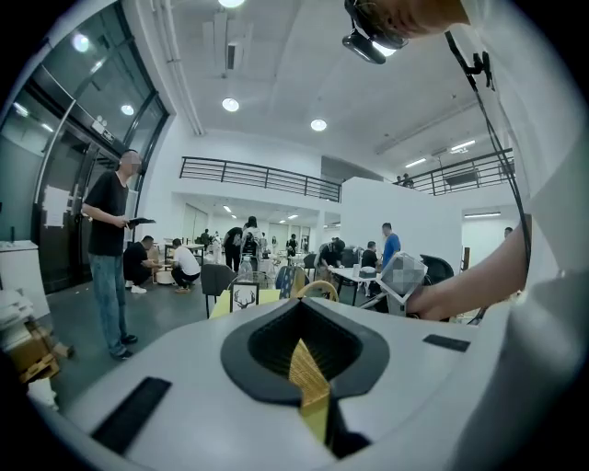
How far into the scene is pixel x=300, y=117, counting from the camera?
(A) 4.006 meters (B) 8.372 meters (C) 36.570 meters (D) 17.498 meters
A
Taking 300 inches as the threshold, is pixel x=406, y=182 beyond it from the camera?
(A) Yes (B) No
B
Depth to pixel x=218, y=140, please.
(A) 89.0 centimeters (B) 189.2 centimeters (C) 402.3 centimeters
C
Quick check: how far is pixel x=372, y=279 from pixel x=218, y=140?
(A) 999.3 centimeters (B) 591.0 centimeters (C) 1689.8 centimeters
B
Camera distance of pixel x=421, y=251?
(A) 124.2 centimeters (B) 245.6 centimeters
B
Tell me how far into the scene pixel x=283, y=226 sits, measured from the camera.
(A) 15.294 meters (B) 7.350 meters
B
